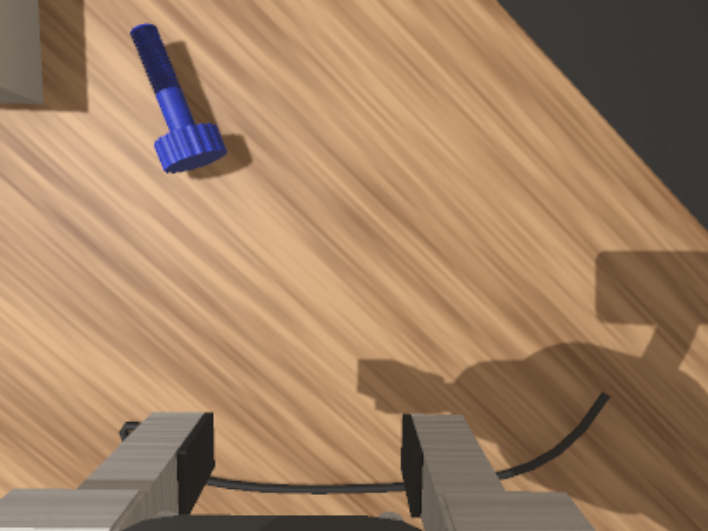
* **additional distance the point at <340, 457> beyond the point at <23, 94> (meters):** 0.037
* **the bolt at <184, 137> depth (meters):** 0.192
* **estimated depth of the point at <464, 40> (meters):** 0.221
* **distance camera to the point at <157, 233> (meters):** 0.224
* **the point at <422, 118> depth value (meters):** 0.224
